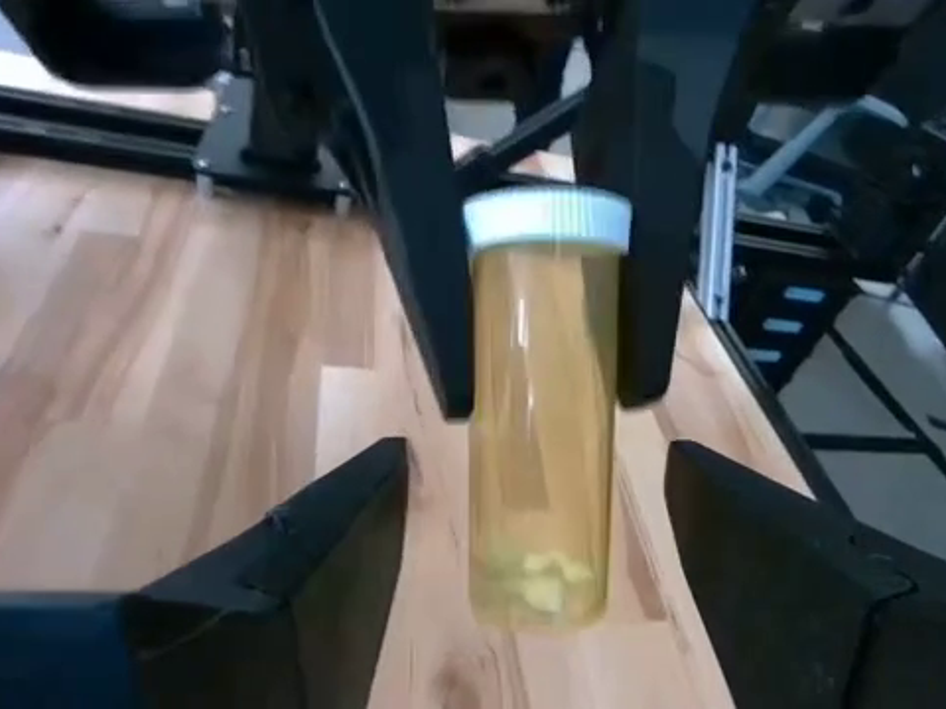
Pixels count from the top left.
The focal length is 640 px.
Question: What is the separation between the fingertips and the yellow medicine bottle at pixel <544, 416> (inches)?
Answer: 0.8 in.

